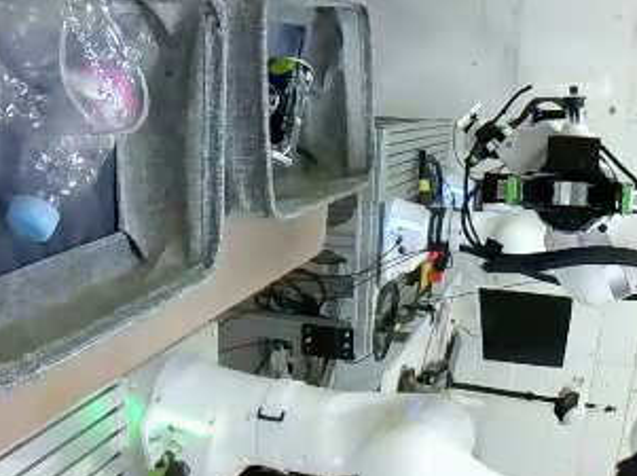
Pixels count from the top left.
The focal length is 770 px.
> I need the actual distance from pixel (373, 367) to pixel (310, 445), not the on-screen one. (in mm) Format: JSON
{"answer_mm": 1292}
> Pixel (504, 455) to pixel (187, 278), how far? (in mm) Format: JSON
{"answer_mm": 3465}
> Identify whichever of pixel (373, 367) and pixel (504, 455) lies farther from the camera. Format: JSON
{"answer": "pixel (504, 455)"}
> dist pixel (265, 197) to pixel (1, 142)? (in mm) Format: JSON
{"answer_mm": 275}
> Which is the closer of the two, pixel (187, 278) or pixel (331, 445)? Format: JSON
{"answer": "pixel (187, 278)"}
